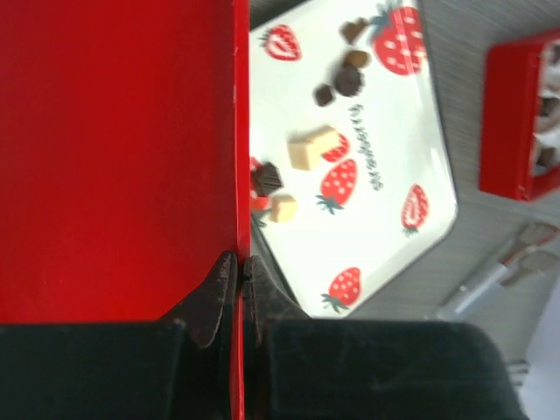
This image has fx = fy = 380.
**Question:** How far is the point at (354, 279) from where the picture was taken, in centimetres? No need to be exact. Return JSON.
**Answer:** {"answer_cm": 49}

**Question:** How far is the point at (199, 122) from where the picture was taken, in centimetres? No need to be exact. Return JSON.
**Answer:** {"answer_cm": 14}

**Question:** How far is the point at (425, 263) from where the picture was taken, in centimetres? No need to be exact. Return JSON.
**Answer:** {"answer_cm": 56}

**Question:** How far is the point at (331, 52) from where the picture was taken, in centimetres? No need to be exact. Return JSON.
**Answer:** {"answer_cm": 38}

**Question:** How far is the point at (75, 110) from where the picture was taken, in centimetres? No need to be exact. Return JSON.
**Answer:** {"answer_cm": 14}

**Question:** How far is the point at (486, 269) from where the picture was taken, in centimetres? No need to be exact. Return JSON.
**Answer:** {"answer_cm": 64}

